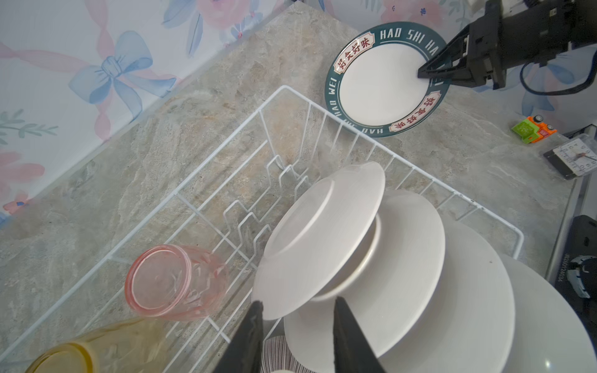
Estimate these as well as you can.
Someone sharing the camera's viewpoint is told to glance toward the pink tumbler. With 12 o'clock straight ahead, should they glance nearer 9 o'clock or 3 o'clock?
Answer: 9 o'clock
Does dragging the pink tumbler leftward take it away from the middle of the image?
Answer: yes
